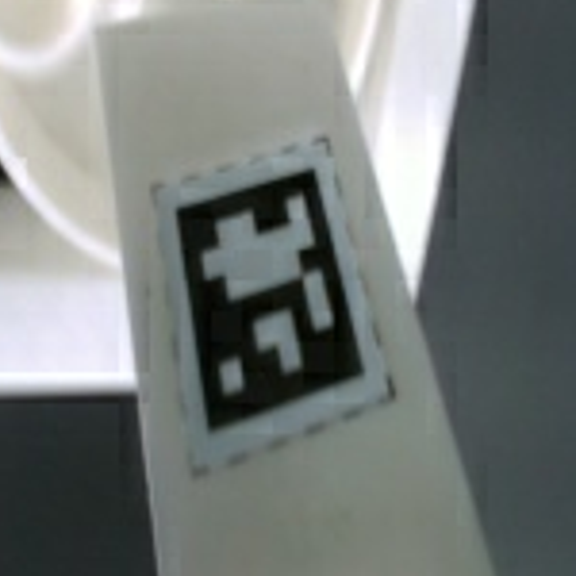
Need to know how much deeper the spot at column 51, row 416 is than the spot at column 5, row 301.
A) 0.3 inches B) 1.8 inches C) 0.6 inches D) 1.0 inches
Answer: B) 1.8 inches
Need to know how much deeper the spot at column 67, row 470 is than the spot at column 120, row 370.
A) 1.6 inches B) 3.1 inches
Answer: A) 1.6 inches
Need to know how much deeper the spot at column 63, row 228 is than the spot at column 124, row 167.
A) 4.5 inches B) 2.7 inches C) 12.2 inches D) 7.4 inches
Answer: B) 2.7 inches
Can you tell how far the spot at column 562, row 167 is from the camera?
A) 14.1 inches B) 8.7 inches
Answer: B) 8.7 inches
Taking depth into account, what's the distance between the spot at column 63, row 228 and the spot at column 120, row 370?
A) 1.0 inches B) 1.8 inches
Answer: A) 1.0 inches
